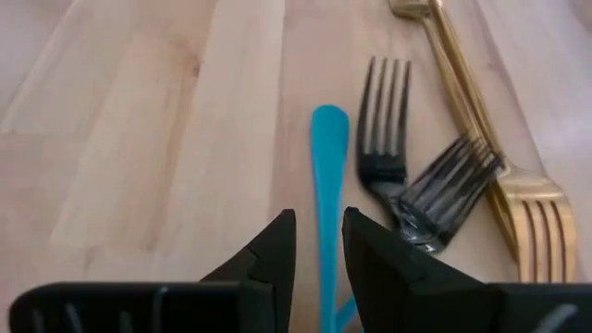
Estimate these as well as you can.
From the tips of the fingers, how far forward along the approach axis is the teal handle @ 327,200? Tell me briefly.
The teal handle @ 327,200: 2.6 cm.
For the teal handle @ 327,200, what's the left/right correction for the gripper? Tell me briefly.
About 0.4 cm to the right, I think.
